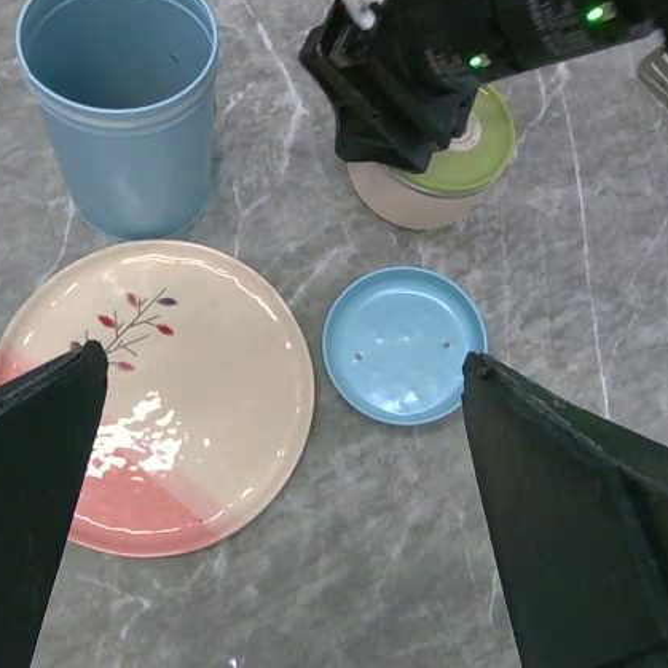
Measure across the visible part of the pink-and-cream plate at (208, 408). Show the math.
Actual size ≈ 20.8 cm
Opposite edges: (91, 256), (235, 530)
Size in the image = √((235 - 91)² + (530 - 256)²) = 310 px
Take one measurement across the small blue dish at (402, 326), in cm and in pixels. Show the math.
Actual size ≈ 11.2 cm
Opposite edges: (368, 414), (435, 273)
Size in the image = √((435 - 368)² + (414 - 273)²) = 156 px
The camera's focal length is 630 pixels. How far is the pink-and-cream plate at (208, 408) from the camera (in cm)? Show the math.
Distance from the camera = focal length · actual size / size in the image = 630 · 20.8 / 310 = 42.3 cm
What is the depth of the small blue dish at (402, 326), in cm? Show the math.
Distance from the camera = focal length · actual size / size in the image = 630 · 11.2 / 156 = 45.2 cm
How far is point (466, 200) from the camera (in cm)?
45.6
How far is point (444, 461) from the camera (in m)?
0.439
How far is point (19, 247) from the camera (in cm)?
44.2
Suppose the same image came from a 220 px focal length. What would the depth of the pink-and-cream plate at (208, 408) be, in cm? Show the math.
Distance from the camera = focal length · actual size / size in the image = 220 · 20.8 / 310 = 14.8 cm
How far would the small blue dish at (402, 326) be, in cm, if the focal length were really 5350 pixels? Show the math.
Distance from the camera = focal length · actual size / size in the image = 5350 · 11.2 / 156 = 384.1 cm
